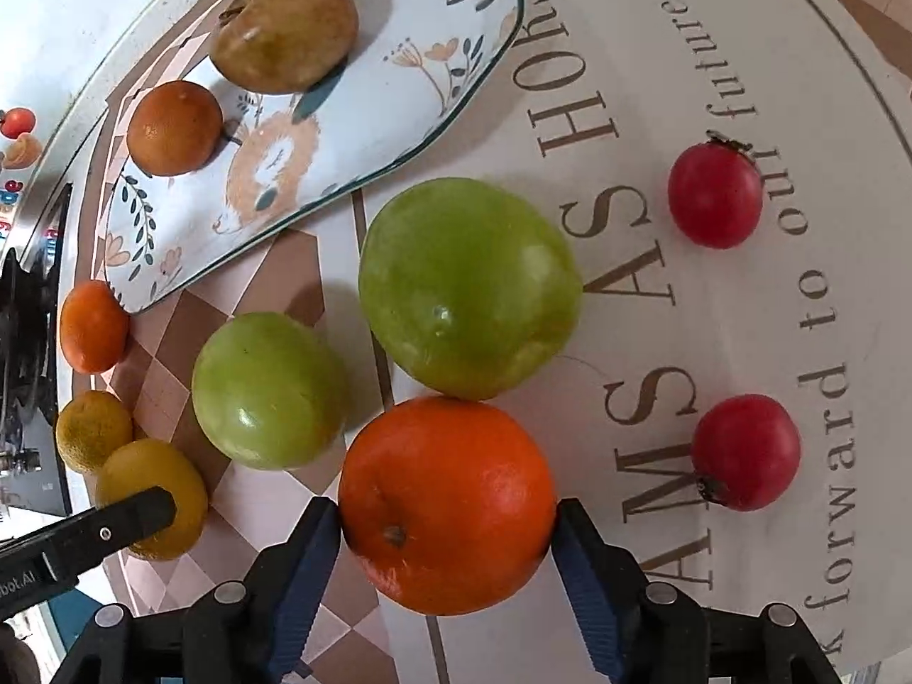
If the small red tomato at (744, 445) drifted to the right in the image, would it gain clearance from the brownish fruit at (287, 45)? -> Yes
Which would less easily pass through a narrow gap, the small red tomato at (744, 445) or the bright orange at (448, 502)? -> The bright orange
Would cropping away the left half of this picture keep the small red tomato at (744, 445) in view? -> Yes
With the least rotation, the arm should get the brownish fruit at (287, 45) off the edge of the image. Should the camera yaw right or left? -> Right
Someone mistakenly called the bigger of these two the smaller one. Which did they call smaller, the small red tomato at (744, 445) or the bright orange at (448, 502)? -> The bright orange
